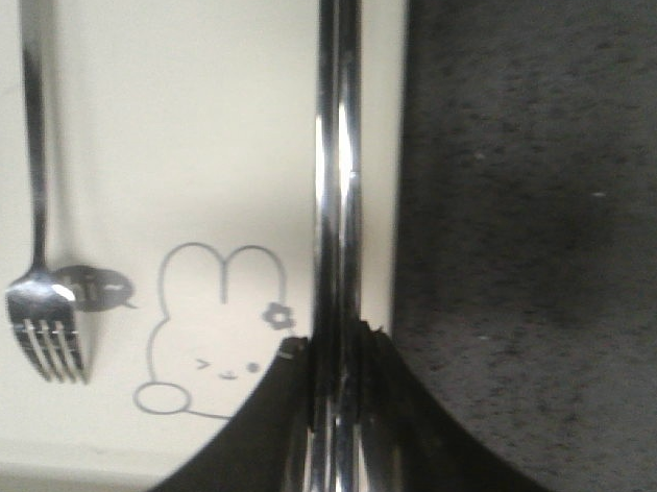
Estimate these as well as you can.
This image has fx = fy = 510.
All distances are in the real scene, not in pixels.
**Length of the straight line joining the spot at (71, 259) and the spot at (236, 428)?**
About 14.4 cm apart.

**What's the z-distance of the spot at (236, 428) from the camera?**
Roughly 7.9 cm from the viewpoint.

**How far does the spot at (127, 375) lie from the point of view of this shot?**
Estimated at 20.3 cm.

